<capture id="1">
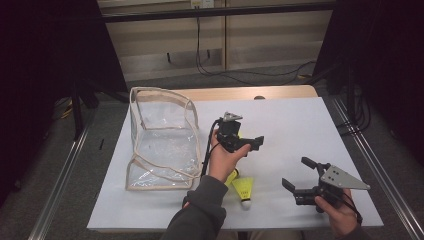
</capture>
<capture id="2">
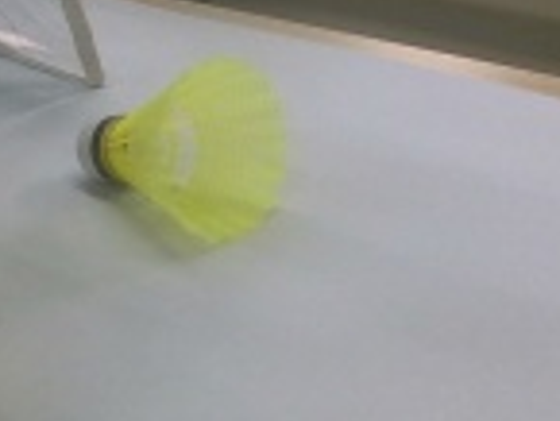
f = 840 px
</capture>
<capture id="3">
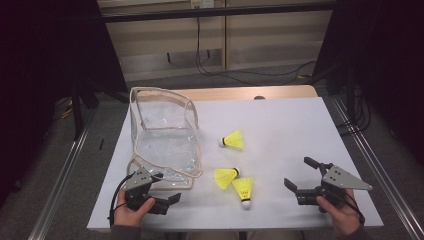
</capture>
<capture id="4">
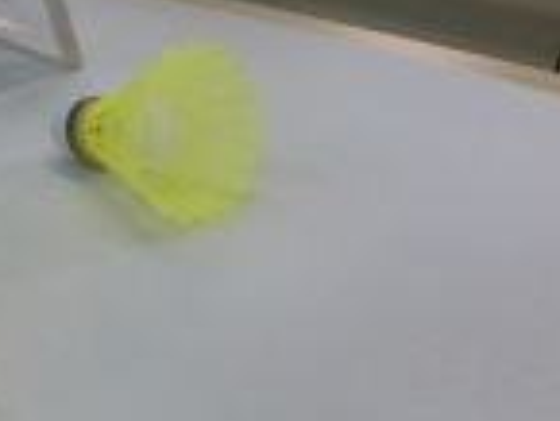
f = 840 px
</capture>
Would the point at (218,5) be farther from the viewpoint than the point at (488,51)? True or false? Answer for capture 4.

false

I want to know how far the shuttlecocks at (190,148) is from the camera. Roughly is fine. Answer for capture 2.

about 13 in

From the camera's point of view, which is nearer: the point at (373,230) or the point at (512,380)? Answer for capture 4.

the point at (512,380)

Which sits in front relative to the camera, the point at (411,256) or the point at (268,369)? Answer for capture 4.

the point at (268,369)

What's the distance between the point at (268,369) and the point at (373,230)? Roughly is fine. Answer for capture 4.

about 4 in

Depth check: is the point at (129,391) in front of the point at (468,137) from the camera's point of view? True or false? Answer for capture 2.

true

